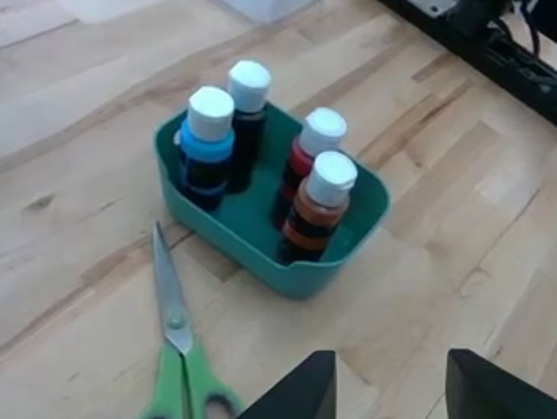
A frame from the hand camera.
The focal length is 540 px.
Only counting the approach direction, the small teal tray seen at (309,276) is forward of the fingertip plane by 23.6 cm.
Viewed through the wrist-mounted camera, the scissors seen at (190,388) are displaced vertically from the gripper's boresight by 11.7 cm down.
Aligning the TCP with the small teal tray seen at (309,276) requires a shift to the left.
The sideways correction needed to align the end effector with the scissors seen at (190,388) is 10.3 cm left.
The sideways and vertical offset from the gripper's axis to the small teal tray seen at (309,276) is 3.4 cm left and 6.6 cm down.
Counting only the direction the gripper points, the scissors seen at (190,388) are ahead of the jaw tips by 18.3 cm.
